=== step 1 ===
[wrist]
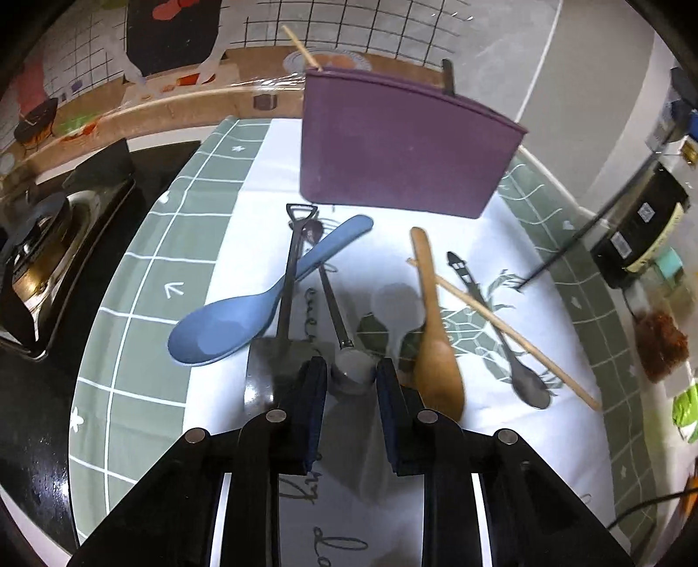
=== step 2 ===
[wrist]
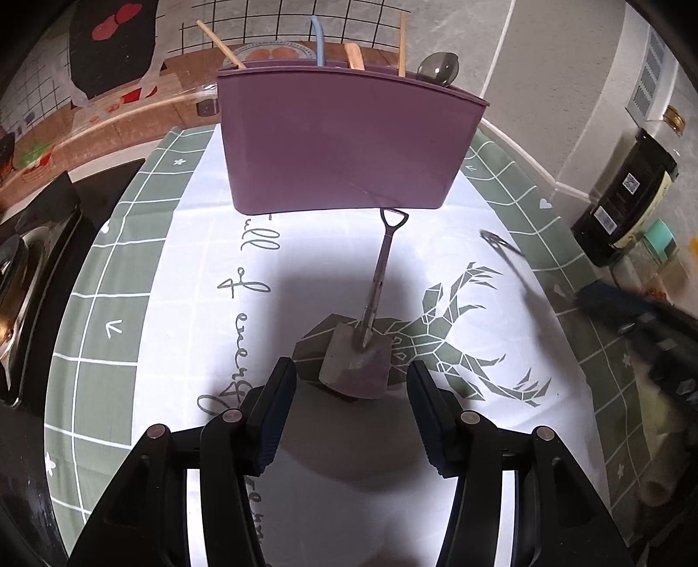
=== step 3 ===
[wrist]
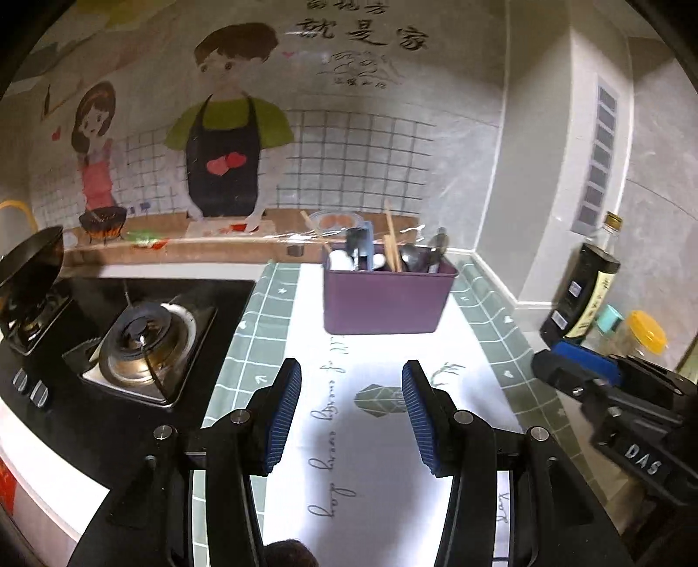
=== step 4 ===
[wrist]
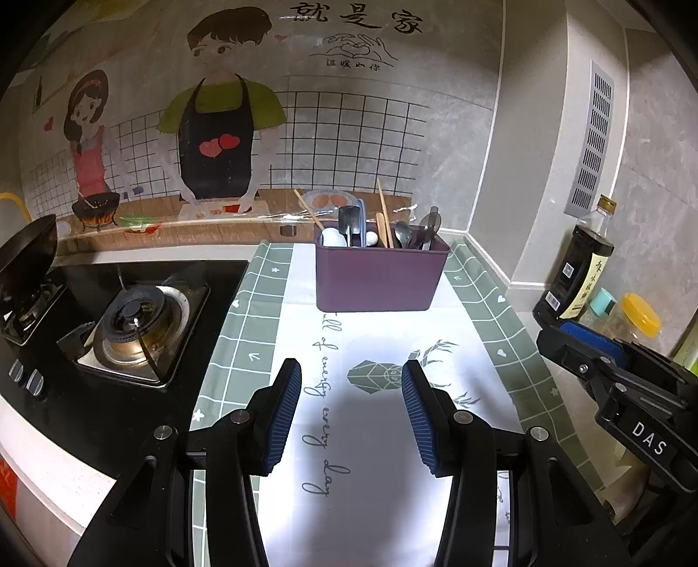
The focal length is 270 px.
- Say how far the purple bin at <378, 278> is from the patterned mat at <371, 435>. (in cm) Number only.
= 20.4
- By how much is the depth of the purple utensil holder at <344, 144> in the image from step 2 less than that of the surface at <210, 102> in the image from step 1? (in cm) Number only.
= 11.3
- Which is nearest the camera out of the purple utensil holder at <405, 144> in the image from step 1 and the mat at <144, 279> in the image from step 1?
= mat
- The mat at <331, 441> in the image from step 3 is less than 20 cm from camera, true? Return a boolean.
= false
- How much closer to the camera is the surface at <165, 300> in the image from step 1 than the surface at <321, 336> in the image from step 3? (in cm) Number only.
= 24.8
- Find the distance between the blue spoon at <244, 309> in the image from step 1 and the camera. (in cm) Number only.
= 14.0
